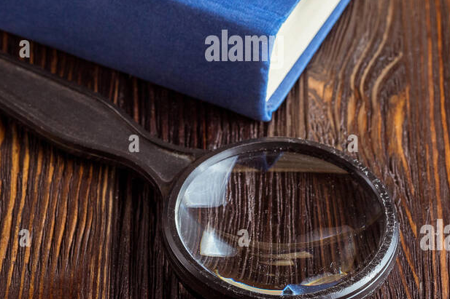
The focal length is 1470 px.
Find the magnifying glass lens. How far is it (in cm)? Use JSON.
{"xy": [279, 221], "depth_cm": 50.5}
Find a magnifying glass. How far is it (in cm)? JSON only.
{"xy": [214, 198], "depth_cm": 51.0}
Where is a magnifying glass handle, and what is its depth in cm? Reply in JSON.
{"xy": [55, 107], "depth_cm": 54.6}
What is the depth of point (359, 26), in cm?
59.8
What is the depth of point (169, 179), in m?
0.518
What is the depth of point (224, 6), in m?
0.533
